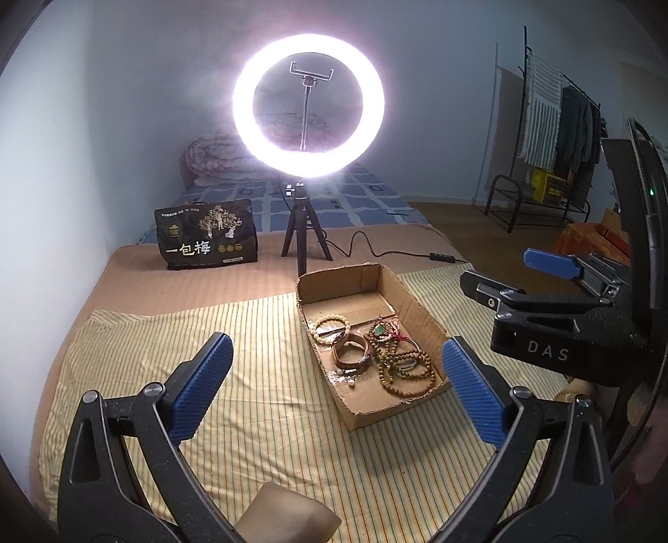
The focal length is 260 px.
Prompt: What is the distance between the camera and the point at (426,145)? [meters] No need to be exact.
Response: about 1.69 m

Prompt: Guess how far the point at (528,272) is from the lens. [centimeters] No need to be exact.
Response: about 116 cm

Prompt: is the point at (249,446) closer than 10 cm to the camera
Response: no

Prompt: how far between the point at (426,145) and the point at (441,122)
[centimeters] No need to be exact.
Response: about 23 cm

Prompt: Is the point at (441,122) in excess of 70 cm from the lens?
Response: yes

